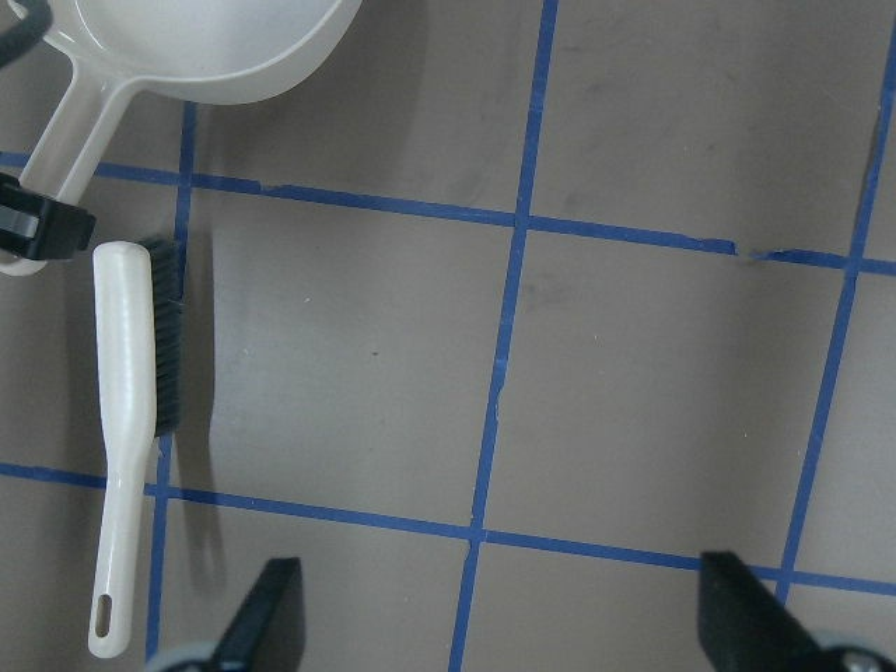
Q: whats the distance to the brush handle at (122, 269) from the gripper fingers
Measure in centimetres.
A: approx. 36.1 centimetres
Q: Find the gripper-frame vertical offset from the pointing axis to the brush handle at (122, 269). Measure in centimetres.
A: 7.7 centimetres up
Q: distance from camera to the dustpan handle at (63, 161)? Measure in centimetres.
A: approx. 35.3 centimetres
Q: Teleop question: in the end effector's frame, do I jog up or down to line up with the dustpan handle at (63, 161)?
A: up
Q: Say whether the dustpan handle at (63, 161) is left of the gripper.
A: yes
